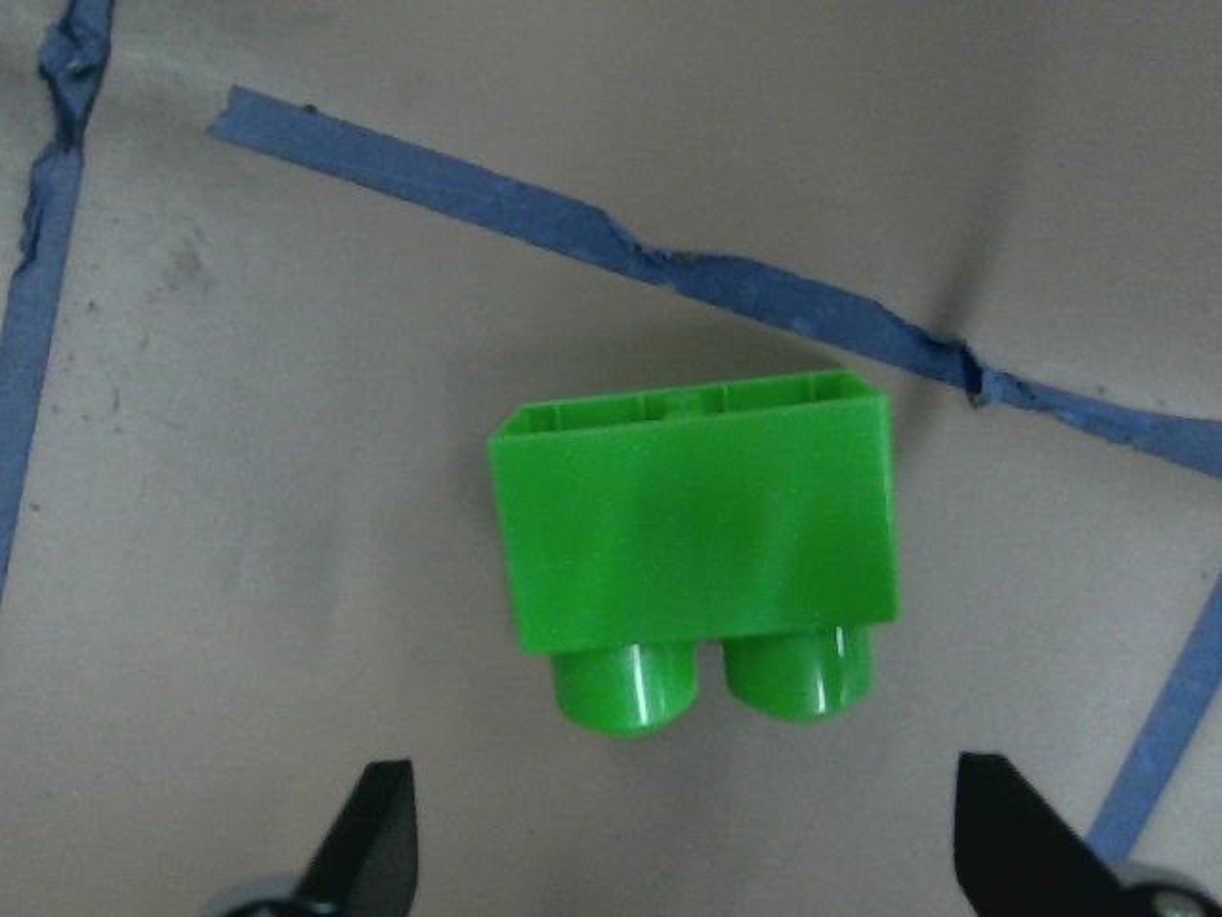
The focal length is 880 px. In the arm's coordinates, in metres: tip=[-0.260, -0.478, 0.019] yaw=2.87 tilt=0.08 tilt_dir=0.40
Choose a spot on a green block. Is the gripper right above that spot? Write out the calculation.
Green block: pixel (676, 516)
Going straight down, the gripper lands at: (681, 730)
Gap right in the image ≈ -0.001 m
Gap up in the image ≈ 0.053 m
Image right, in the arm's axes = (cos(yaw), sin(yaw)) = (cos(2.87), sin(2.87)) = (-0.963, 0.268)
Image up, in the arm's axes = (-sin(yaw), cos(yaw)) = (-0.268, -0.963)
Move = gap right × image right + gap up × image up = -0.001 × (-0.963, 0.268) + 0.053 × (-0.268, -0.963) = (-0.013, -0.051) m
Goal = tip + move = (-0.260, -0.478) + (-0.013, -0.051) = (-0.273, -0.529) m
Length of the move = √((-0.013)² + (-0.051)²) = 0.053 m
Lined up (within 0.02 m)? 0.053 ≥ 0.02, so no
